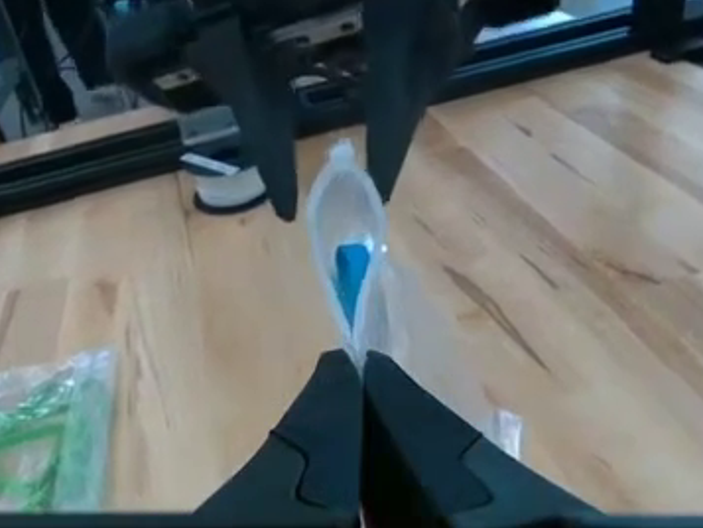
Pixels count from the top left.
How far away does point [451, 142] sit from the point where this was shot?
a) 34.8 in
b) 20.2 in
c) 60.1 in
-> b
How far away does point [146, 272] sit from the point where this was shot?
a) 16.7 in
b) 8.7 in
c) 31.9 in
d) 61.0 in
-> a
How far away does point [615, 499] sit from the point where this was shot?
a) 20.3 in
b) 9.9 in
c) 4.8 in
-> b
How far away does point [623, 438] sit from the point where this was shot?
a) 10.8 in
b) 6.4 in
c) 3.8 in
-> a
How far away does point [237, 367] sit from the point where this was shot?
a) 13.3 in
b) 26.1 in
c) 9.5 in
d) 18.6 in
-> a
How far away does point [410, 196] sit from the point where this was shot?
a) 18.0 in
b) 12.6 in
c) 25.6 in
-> a
